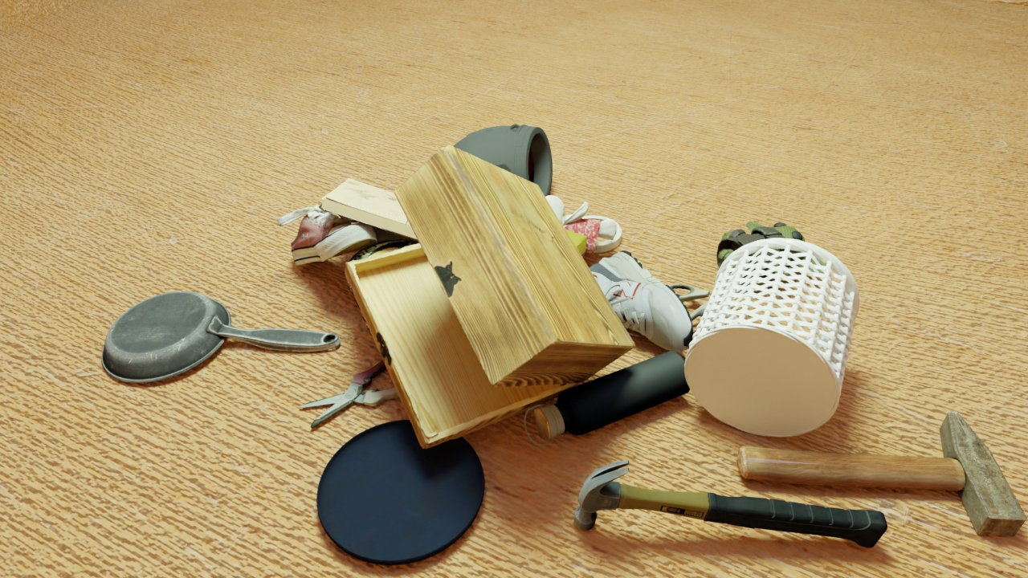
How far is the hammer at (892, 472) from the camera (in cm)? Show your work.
Opposite edges: (739, 448), (1025, 517)
Actual size across the view ≈ 35.5 cm
Size in pixels = √((1025 - 739)² + (517 - 448)²) = 294 px
Focal length ≈ 740 px
Distance from the camera = focal length × actual size / size in pixels = 740 × 35.5 / 294 = 89.4 cm
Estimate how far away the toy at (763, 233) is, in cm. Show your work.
Opposite edges: (716, 258), (800, 232)
Actual size across the view ≈ 14.3 cm
Size in pixels = √((800 - 716)² + (258 - 232)²) = 88 px
Distance from the camera = focal length × actual size / size in pixels = 740 × 14.3 / 88 = 120.2 cm
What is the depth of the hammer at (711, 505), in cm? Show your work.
Opposite edges: (578, 493), (883, 513)
Actual size across the view ≈ 33.6 cm
Size in pixels = √((883 - 578)² + (513 - 493)²) = 306 px
Distance from the camera = focal length × actual size / size in pixels = 740 × 33.6 / 306 = 81.3 cm
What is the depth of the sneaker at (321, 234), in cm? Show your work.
Opposite edges: (291, 254), (372, 227)
Actual size across the view ≈ 13.4 cm
Size in pixels = √((372 - 291)² + (254 - 227)²) = 85 px
Distance from the camera = focal length × actual size / size in pixels = 740 × 13.4 / 85 = 116.7 cm
